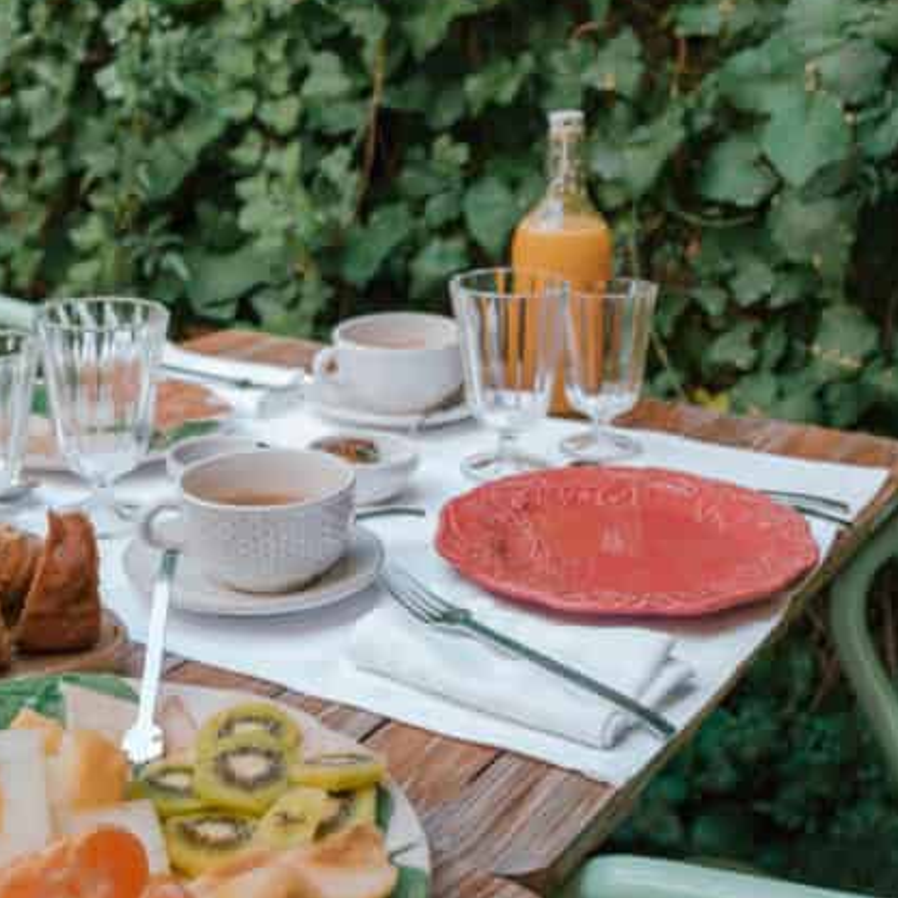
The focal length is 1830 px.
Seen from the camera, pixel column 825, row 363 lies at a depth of 6 ft.
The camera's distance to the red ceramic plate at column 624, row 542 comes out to 4 ft.
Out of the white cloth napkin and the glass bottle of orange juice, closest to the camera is the white cloth napkin.
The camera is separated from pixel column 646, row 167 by 6 ft.
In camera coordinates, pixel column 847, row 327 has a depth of 6 ft.
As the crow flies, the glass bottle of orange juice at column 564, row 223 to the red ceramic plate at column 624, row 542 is 1 ft.
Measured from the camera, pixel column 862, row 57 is 6 ft away.
